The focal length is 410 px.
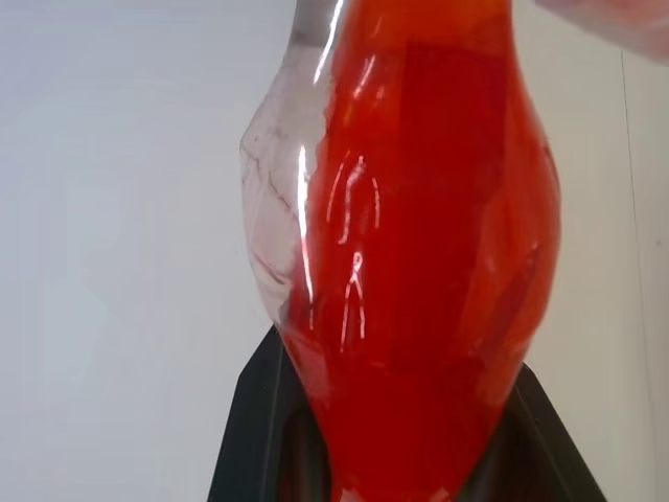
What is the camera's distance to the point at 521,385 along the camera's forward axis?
6.7cm

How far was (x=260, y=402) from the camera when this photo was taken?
0.062 meters

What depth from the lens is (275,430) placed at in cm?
5.8

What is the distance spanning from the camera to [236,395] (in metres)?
0.064

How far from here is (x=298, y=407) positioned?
0.062m

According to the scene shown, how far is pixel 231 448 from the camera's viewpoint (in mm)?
58
